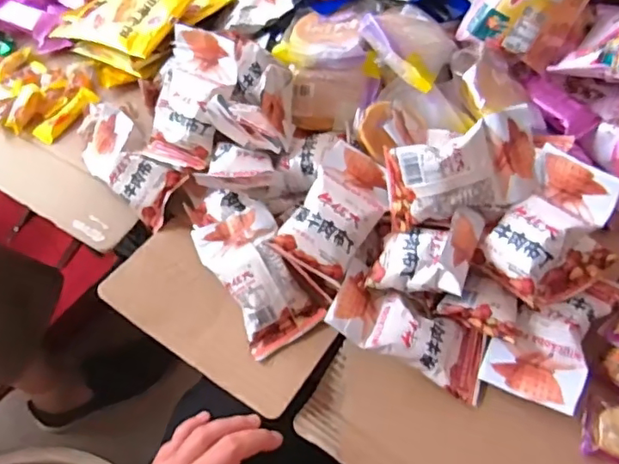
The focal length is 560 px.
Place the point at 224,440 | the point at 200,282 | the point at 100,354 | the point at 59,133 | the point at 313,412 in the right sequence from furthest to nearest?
the point at 100,354
the point at 59,133
the point at 200,282
the point at 313,412
the point at 224,440

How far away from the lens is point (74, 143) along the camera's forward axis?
0.651 meters

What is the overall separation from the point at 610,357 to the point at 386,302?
197mm

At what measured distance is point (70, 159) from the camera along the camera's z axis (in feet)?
2.118

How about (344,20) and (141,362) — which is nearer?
(344,20)

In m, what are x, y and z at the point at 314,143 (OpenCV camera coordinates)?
(0.005, -0.087, 0.552)

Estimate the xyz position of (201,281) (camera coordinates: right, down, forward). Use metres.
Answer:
(-0.106, 0.049, 0.551)

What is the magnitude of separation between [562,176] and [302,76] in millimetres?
274

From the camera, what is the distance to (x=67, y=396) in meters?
0.916

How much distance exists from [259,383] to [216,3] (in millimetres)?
445

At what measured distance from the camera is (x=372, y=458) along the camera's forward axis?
464mm

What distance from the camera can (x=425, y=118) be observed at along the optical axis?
1.861 feet

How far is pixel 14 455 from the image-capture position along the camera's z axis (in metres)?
0.815

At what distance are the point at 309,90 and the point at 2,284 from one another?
0.434 metres

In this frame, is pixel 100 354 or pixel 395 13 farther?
pixel 100 354

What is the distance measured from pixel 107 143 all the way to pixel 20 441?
0.644m

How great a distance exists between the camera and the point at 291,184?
21.93 inches

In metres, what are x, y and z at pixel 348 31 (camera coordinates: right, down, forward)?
(0.042, -0.213, 0.595)

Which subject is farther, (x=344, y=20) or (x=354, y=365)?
(x=344, y=20)

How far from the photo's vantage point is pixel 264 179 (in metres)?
0.501

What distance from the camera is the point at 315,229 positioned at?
484mm

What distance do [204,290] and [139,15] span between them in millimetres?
346

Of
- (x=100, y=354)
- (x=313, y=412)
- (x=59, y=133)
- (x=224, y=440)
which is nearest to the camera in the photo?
(x=224, y=440)
